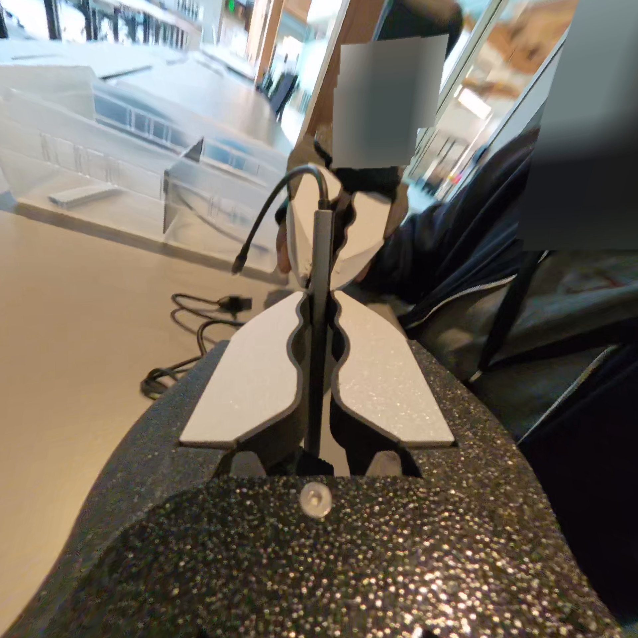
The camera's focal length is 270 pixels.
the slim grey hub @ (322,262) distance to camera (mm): 124
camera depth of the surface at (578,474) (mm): 212
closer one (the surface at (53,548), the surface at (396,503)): surface at (396,503)
